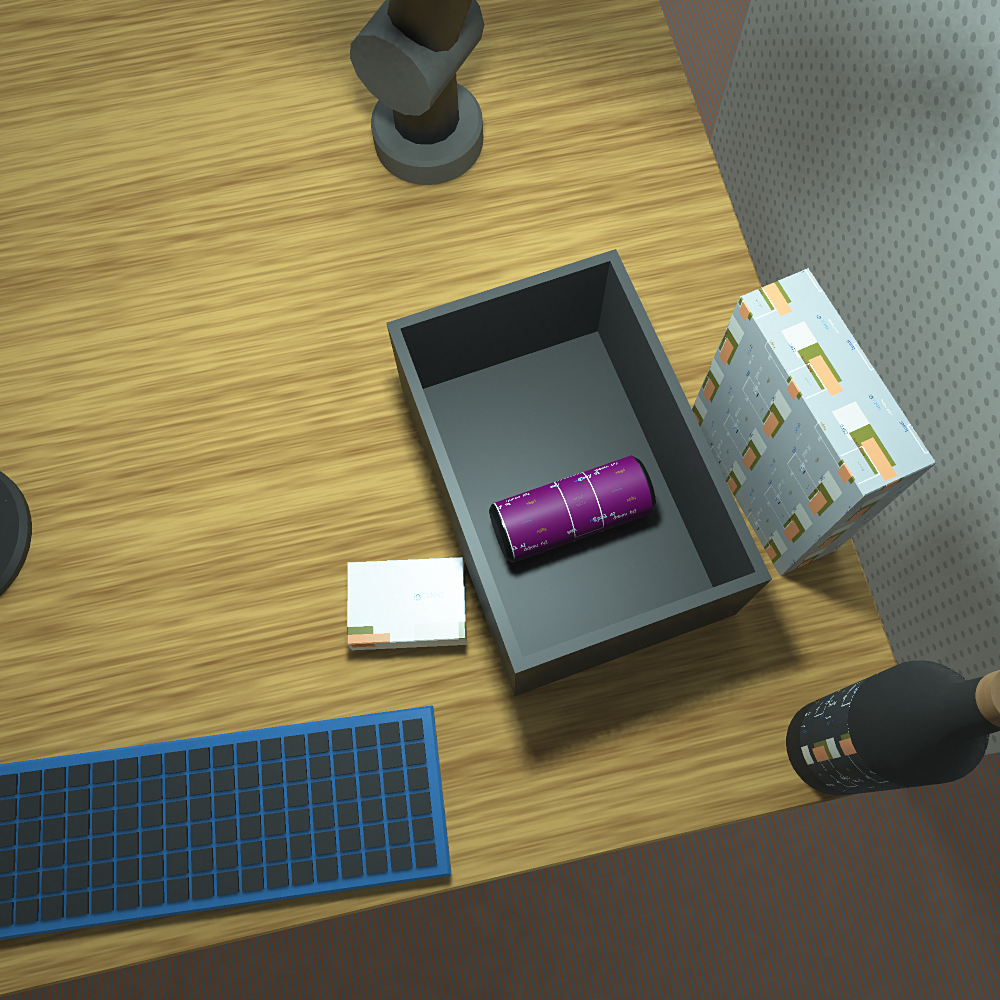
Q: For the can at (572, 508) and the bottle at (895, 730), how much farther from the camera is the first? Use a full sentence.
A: The extra depth of the can at (572, 508) over the bottle at (895, 730) is 0.207 meters.
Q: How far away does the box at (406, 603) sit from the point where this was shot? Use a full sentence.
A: The estimated depth of the box at (406, 603) from the camera is 0.790 meters.
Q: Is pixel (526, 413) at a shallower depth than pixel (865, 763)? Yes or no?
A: no
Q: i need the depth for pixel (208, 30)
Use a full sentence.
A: The z-distance from the camera to pixel (208, 30) is 1.028 meters.
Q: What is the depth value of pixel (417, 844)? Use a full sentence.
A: From the viewpoint of this photo, pixel (417, 844) is 0.741 meters away.
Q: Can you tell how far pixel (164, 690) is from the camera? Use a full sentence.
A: Pixel (164, 690) has a depth from the camera of 0.795 meters.
